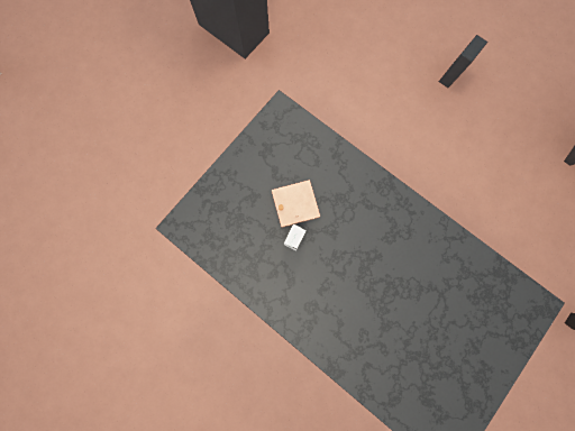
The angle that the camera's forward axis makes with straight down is 9 deg.
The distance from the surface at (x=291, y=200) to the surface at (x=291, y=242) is 15 cm.
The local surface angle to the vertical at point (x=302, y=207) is 90 deg.
